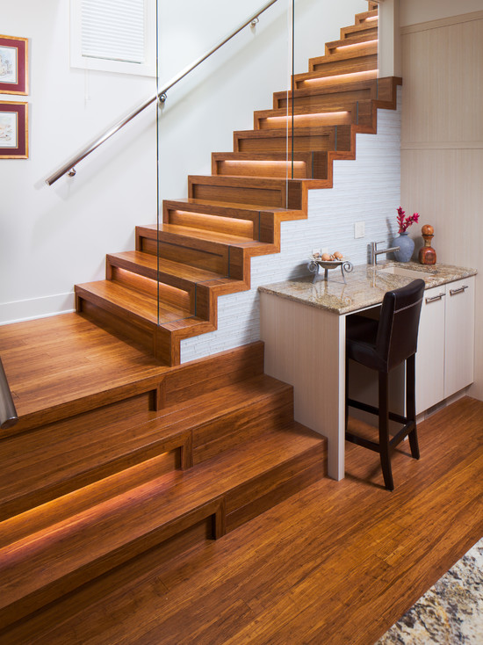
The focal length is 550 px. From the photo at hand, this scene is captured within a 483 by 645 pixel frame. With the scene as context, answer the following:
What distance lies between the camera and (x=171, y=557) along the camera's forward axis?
2246mm

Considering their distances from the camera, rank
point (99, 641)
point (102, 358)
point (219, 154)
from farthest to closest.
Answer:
point (219, 154)
point (102, 358)
point (99, 641)

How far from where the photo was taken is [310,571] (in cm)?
217

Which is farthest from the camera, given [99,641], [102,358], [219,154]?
[219,154]

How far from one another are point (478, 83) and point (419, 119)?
44cm

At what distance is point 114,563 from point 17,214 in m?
2.33

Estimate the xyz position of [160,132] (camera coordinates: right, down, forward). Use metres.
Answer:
(-0.41, -0.95, 2.73)

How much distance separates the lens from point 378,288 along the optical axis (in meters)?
3.00

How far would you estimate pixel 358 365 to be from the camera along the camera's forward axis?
130 inches

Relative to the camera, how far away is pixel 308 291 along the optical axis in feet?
9.67

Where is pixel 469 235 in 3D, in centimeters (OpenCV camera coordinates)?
(146, -56, 351)

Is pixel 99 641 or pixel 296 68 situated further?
pixel 296 68

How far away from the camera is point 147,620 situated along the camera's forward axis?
193 cm

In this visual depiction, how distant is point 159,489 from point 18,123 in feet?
7.84

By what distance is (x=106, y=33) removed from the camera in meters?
3.63

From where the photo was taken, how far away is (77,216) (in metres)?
3.74

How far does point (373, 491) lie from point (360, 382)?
80 cm

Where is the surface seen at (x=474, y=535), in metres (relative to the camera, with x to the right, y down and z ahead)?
(1.01, 0.92, 2.36)

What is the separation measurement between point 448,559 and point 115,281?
273 cm

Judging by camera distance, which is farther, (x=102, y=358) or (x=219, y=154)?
(x=219, y=154)

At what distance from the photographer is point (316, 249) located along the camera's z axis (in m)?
3.33

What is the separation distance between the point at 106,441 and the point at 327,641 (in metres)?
1.18

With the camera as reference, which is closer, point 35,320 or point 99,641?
point 99,641
